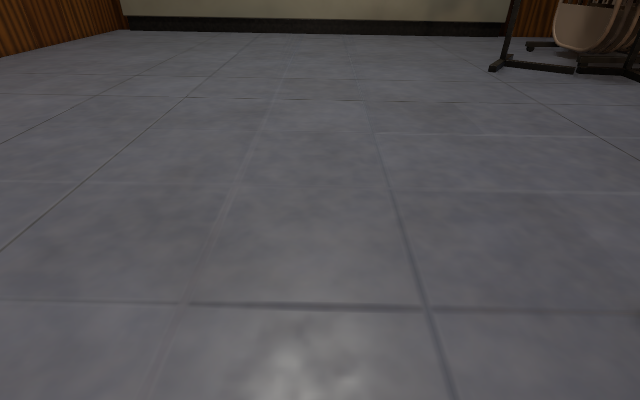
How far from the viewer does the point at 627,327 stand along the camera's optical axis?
43.1 centimetres

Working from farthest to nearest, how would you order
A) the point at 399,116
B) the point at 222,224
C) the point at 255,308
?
the point at 399,116, the point at 222,224, the point at 255,308

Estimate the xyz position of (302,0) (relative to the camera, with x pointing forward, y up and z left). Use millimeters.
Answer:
(2611, 1449, 127)

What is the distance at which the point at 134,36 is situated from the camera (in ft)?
8.150

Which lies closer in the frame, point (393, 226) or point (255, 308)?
point (255, 308)

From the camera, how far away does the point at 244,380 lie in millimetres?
367

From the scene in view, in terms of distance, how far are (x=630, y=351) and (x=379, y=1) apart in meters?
2.731

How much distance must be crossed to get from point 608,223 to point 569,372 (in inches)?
14.28

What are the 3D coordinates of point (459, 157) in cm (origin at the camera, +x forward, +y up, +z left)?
(84.4, 10.0, -32.7)

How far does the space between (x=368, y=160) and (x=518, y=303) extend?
44.8cm

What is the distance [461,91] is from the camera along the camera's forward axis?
4.454 ft

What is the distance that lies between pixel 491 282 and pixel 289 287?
0.276 m

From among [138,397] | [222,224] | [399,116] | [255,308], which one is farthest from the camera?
[399,116]

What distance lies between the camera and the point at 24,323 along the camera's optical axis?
423 millimetres

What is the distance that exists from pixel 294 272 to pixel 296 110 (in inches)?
28.92

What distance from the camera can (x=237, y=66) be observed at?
168.4 cm

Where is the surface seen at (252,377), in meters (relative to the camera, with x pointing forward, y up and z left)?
(0.370, -0.183, 0.069)

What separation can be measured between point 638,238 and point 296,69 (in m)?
1.399

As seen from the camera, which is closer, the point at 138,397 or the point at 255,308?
the point at 138,397

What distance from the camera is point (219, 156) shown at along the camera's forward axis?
82.8cm

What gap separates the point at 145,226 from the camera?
59.1 cm

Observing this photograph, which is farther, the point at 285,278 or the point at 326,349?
the point at 285,278

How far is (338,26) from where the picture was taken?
8.907 feet
